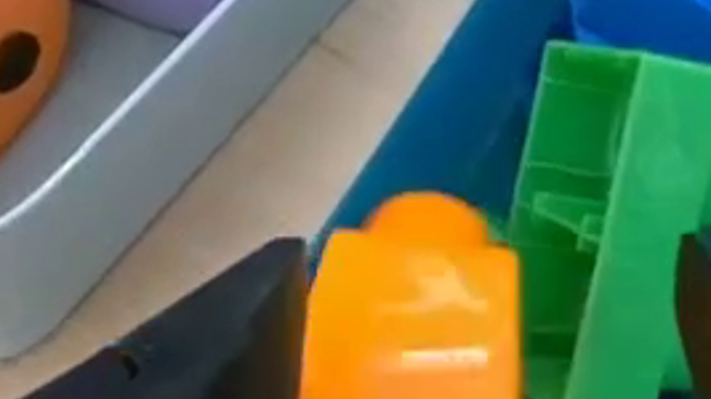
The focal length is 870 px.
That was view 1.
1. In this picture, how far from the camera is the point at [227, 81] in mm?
About 205 millimetres.
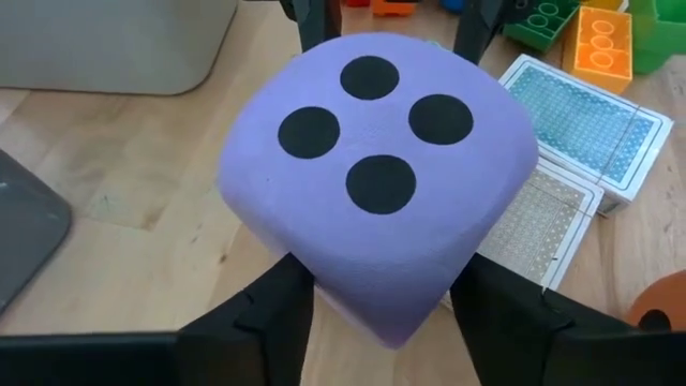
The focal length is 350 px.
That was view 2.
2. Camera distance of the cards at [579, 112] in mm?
About 193 millimetres.
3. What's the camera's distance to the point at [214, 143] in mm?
About 222 millimetres.
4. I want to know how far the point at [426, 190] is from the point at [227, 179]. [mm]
About 48 millimetres.
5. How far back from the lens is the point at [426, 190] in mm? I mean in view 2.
About 75 millimetres.
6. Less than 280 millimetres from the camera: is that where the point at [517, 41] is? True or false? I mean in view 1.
True.
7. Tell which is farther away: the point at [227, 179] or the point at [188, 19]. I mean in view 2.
The point at [188, 19].
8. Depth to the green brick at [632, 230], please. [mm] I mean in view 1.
About 135 millimetres.
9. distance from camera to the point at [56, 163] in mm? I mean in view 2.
About 218 millimetres.
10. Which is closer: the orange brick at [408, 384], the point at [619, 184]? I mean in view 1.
The orange brick at [408, 384].
